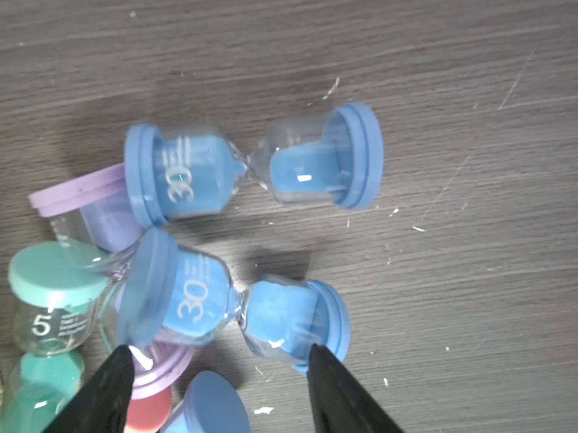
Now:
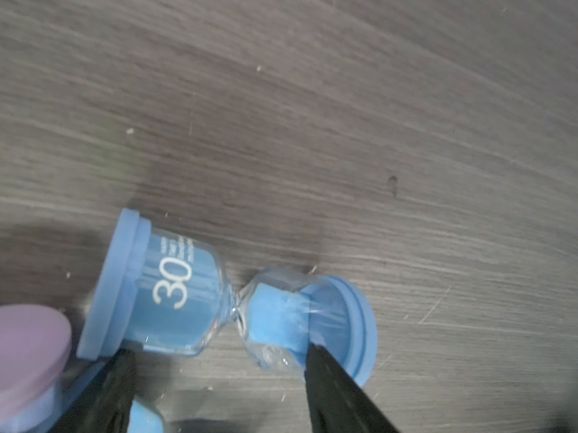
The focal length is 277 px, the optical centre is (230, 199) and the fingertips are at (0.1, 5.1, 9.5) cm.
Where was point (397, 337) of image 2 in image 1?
[471, 133]
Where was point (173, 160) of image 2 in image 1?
[172, 24]
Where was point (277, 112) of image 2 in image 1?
out of view
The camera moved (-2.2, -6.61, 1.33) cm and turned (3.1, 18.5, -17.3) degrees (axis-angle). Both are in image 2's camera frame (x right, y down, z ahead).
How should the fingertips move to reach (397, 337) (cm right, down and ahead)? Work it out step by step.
Match in image 1: (471, 133)
Lens distortion: small, but non-square pixels can throw off triangulation
Estimated depth: about 15.9 cm
Right of the camera: about 9.6 cm
Down from the camera: about 7.4 cm
Offset = (right, down, depth) - fingertips = (9.6, 7.4, 15.9) - (0.1, 5.1, 9.5) = (9.5, 2.3, 6.4) cm
Between the fingers? no
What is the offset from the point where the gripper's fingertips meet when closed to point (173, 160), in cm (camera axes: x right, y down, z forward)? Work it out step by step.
Match in image 1: (172, 24)
Lens distortion: small
Without the rotation = (172, 24) rotated by (-3.1, -18.5, 17.3) degrees = (133, 6)
Shift in y = 6 - 160 = -154 px
Pixels from centre = 6 - 199 = -193 px
Depth = (focal length * move down - pixels from centre * move ahead) / shift = (277 * (-6.61) - (-193) * 1.33) / (-154) = (-1830.97 - (-256.69)) / (-154) = -1574.28 / (-154) = 10.2 cm
Right of the camera = (x - centre x) * depth / focal length = (173 - 230) * 10.2 / 277 = -2.1 cm
Down from the camera = (y - centre y) * depth / focal length = (160 - 199) * 10.2 / 277 = -1.4 cm
Offset = (right, down, depth) - fingertips = (-2.1, -1.4, 10.2) - (0.1, 5.1, 9.5) = (-2.2, -6.5, 0.7) cm
Between the fingers? no
